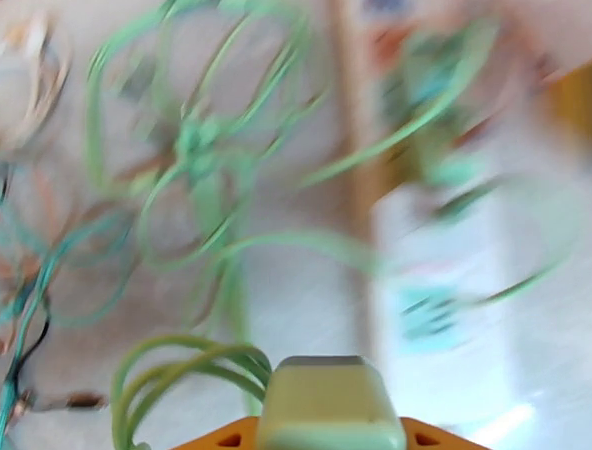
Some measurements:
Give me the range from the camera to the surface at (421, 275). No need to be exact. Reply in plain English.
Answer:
It's roughly 21 centimeters from the lens.
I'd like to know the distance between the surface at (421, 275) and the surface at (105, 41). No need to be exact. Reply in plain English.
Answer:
About 29 centimeters apart.
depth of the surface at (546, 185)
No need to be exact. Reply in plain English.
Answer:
Close to 26 centimeters.
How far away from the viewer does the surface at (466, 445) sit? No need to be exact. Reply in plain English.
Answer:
7 centimeters, roughly.
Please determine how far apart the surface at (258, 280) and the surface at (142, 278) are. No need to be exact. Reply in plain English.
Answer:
That's roughly 7 centimeters.
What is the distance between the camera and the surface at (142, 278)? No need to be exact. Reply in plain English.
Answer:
24 centimeters from the camera.
